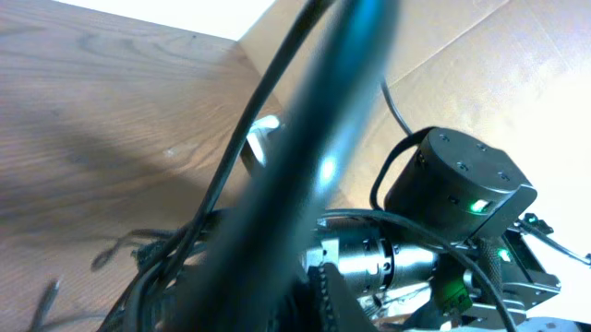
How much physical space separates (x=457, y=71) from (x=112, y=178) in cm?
76.8

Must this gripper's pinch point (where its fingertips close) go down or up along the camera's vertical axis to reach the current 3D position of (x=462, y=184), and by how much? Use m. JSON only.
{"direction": "up", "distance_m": 0.025}

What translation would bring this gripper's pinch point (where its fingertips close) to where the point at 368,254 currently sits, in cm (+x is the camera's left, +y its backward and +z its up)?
(-4.3, -8.6, -1.9)

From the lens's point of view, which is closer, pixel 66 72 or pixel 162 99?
pixel 66 72

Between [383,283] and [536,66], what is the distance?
29.50 inches

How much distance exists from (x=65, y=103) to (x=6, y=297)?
0.824ft

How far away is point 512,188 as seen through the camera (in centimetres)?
16.3

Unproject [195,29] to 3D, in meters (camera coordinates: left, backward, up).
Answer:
(0.273, -0.783, 0.365)

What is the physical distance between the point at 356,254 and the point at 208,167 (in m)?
0.440

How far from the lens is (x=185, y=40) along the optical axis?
737mm

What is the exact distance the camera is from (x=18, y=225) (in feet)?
0.975

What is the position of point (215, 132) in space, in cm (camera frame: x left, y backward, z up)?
(17.9, -64.2, 7.8)

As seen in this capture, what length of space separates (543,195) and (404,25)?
537mm

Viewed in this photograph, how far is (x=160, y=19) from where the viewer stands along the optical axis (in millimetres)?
669

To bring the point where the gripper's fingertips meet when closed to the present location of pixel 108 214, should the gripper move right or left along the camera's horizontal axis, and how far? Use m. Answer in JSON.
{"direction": "left", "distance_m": 0.238}

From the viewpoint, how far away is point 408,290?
7.95 inches

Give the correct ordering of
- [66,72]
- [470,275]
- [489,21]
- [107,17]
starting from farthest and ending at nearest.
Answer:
[489,21], [107,17], [66,72], [470,275]

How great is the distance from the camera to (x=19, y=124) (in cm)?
34.5

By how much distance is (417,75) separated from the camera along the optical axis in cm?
77.1

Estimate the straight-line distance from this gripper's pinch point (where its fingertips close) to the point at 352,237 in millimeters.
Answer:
94

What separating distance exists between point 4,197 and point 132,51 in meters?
0.365

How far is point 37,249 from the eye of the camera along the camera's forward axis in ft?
0.982

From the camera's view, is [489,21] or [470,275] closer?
[470,275]

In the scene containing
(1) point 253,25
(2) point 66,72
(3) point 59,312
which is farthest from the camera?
(1) point 253,25

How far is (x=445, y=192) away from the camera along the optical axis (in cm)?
16.5

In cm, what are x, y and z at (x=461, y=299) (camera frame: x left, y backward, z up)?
(-10.7, -19.6, -8.6)

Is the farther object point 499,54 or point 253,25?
point 253,25
